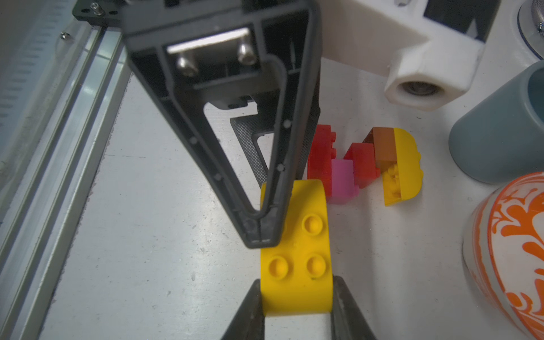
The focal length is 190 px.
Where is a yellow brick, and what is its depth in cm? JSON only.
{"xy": [295, 263], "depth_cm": 8.5}
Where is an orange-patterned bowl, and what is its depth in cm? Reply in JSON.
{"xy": [503, 236], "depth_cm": 13.2}
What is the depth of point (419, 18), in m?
0.066
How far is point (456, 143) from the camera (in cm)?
19.9
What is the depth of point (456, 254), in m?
0.178
